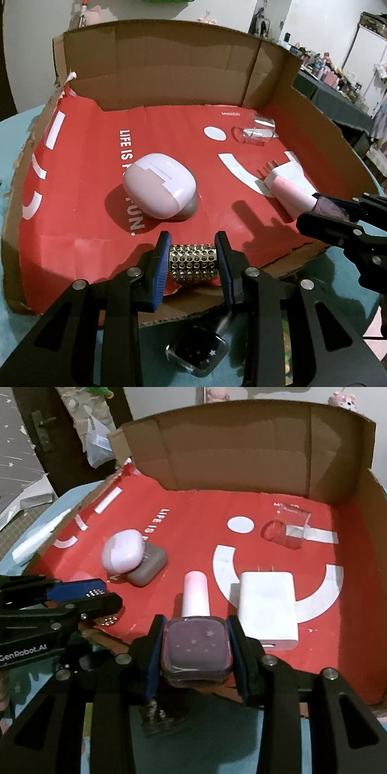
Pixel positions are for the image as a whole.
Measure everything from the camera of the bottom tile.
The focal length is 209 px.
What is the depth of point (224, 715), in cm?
12.1
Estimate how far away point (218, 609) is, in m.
0.177
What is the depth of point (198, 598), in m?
0.129
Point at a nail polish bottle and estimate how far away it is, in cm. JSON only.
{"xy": [196, 646], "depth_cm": 9.5}
